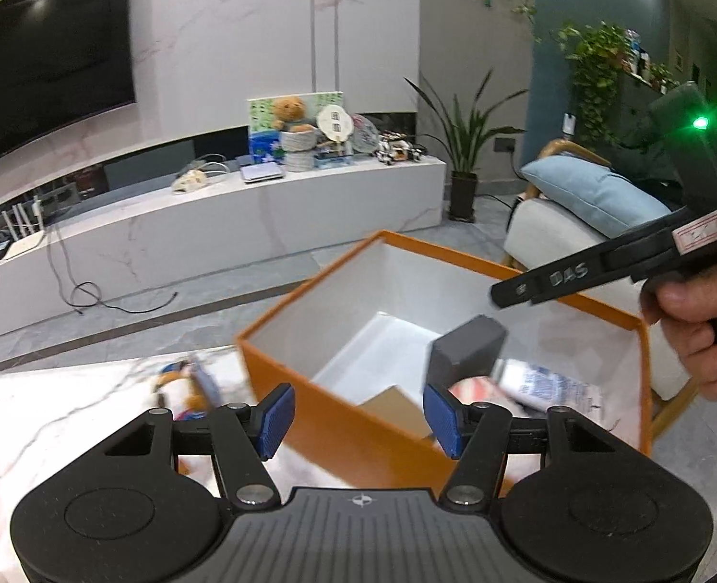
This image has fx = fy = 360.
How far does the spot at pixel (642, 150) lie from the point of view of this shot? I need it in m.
0.576 m.
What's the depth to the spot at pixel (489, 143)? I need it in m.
1.813 m.
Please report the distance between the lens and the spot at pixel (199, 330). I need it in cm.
103.8 cm.
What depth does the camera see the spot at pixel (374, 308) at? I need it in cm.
43.0 cm.
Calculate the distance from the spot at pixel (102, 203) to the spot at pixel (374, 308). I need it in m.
1.397 m.
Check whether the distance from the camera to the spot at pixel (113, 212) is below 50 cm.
No.
